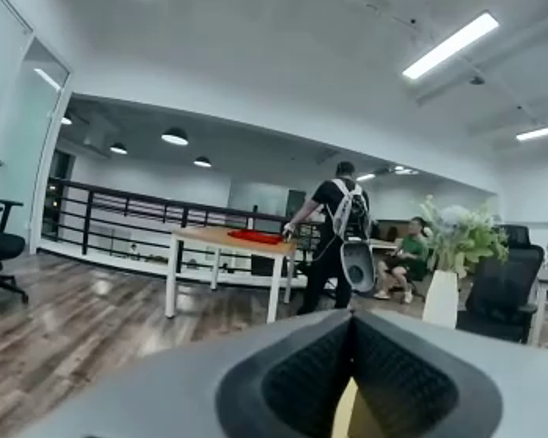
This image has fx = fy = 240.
Question: camera to the surface at (x=165, y=49) distance pls
[A] 4.27 m
[B] 2.86 m
[C] 9.49 m
[D] 6.36 m
Answer: B

Question: closer one? the surface at (x=490, y=189) / the surface at (x=520, y=245)
[A] the surface at (x=520, y=245)
[B] the surface at (x=490, y=189)
Answer: A

Question: How much distance separates the camera from the surface at (x=457, y=69)?
[A] 0.51 m
[B] 2.32 m
[C] 1.09 m
Answer: B

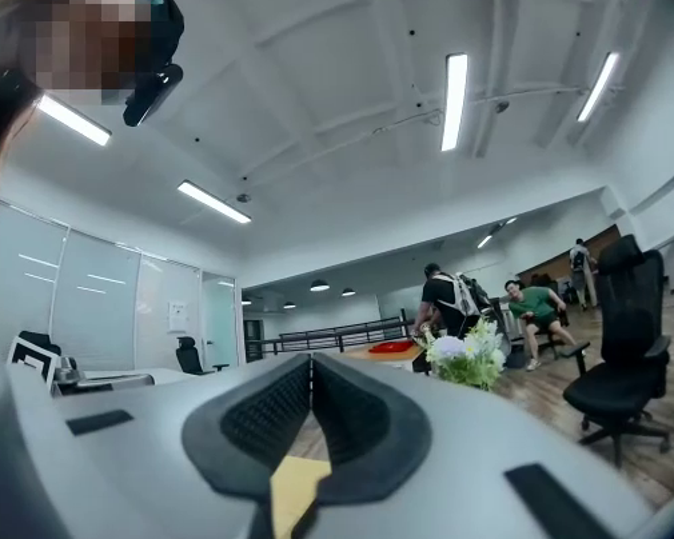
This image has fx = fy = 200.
Question: camera to the surface at (x=296, y=202) distance pls
[A] 6.60 m
[B] 10.86 m
[C] 4.02 m
[D] 2.44 m
Answer: C

Question: closer one? the surface at (x=455, y=130) / the surface at (x=357, y=207)
[A] the surface at (x=455, y=130)
[B] the surface at (x=357, y=207)
Answer: A

Question: How much distance separates the camera from the surface at (x=184, y=227)?
[A] 6.03 m
[B] 2.92 m
Answer: B

